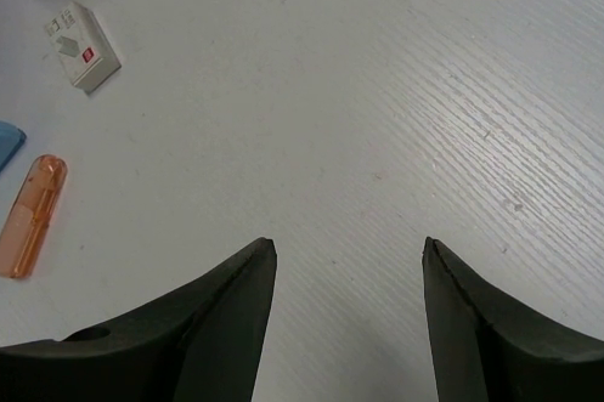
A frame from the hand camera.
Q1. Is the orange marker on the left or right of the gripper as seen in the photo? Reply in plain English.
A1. Left, that's it.

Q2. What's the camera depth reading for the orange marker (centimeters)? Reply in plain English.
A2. 31.2 cm from the camera.

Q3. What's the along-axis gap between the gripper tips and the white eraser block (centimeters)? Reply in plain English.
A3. Roughly 18.4 cm ahead of the tips.

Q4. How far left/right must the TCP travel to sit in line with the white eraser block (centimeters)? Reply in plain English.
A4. Around 17.9 cm to the left.

